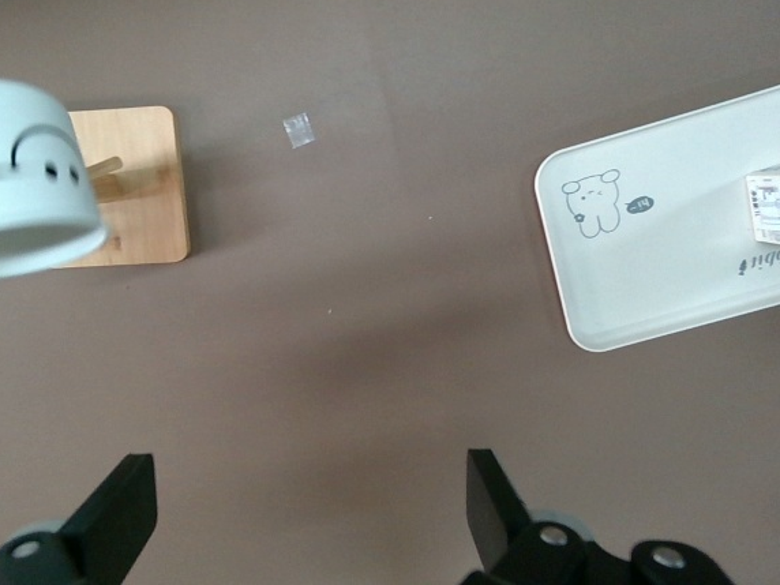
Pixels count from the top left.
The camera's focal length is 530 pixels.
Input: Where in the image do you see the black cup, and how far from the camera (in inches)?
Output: I can't find the black cup in this picture.
Input: Locate the cup and estimate the distance from the camera (inches).
Output: [4, 175], 10.4 inches
